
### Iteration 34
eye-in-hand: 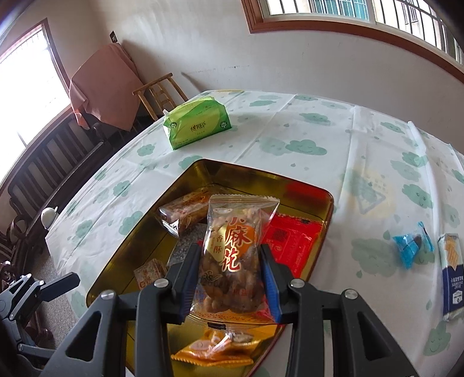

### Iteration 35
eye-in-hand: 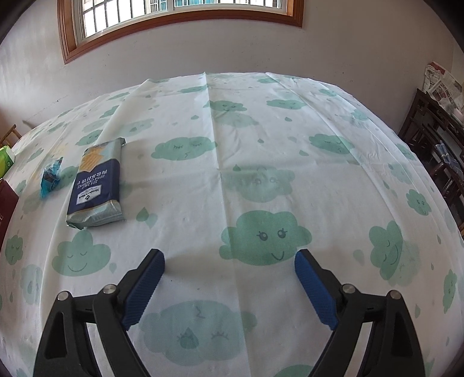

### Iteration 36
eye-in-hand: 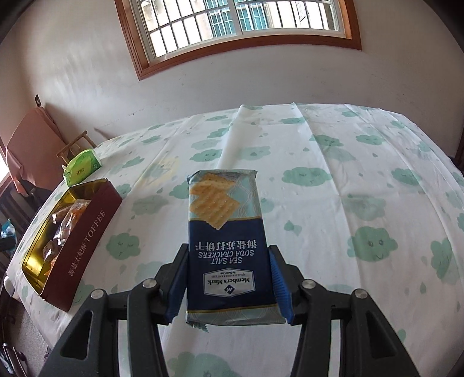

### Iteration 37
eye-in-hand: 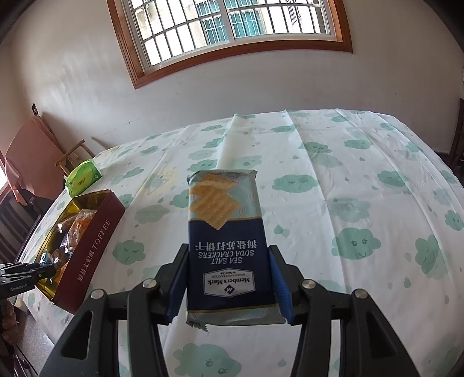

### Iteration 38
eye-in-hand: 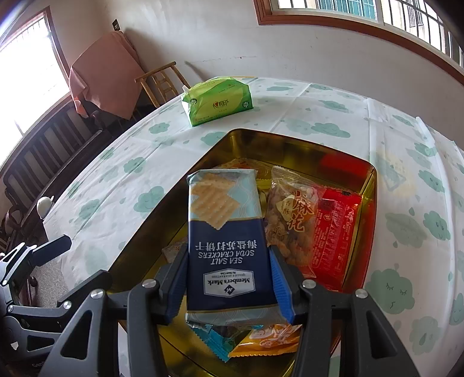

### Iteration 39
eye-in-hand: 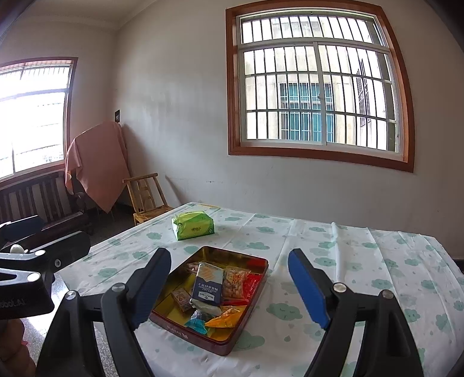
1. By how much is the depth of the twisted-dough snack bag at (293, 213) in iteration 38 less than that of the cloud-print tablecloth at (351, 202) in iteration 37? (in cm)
7.8 cm
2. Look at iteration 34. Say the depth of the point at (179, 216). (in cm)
18.3 cm
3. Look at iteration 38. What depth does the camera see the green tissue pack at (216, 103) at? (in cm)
33.2 cm
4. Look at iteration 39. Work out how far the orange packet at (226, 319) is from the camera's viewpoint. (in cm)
24.6 cm
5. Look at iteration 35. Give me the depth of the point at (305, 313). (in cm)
9.0 cm
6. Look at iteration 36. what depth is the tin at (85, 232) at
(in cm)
20.6 cm
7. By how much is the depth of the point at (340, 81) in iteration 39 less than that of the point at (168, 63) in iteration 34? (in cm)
23.5 cm
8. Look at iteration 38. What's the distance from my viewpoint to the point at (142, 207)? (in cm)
23.4 cm
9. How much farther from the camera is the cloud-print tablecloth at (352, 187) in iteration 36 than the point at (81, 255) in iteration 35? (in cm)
10.3 cm
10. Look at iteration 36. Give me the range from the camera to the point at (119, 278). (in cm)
17.4 cm
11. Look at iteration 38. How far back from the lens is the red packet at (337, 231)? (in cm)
14.5 cm
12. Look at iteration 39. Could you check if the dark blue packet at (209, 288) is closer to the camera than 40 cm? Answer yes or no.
yes
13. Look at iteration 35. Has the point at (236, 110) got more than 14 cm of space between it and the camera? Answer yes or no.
yes
